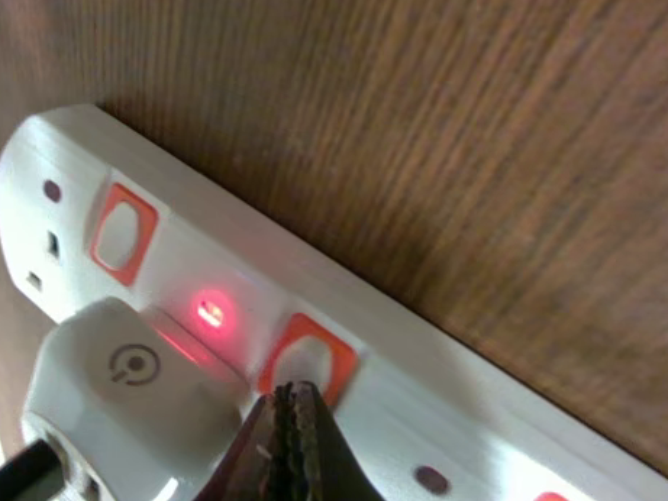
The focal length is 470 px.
(1) So how far is the white adapter near 118,394 from point 77,25 (centimeters)?
Solution: 10.0
(2) How far are the red light near 210,310 and the socket near 436,409 from each other (centimeters)?
Solution: 5.0
(3) Looking at this photo, what's the depth of the red light near 210,310 (centimeters)?
Solution: 10.1
(4) distance point 654,453 and point 571,303
Give it in centimeters.
Solution: 3.3
(5) I need to know if point 223,261 is closer than 19 cm to the camera.
Solution: yes
(6) the depth at the socket near 436,409 (centimeters)?
Solution: 8.8
